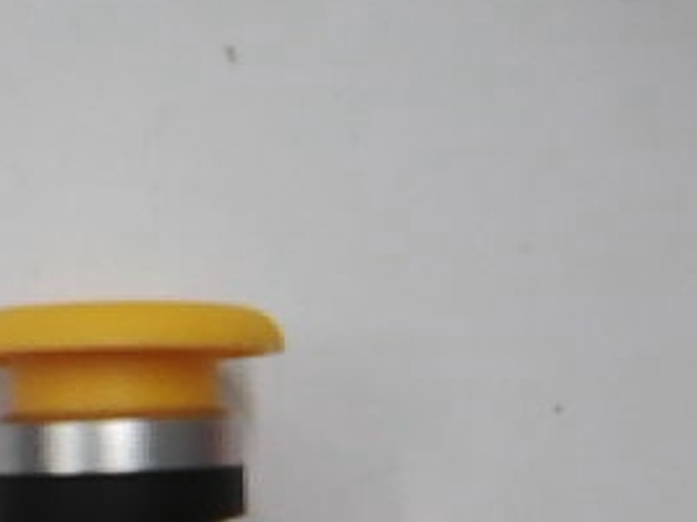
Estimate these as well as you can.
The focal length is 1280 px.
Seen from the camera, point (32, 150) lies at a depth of 0.16 m.
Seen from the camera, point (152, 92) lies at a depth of 0.17 m.
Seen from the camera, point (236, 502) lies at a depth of 0.13 m.
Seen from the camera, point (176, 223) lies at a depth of 0.17 m.
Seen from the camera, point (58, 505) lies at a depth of 0.13 m.
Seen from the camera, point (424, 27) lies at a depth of 0.18 m.
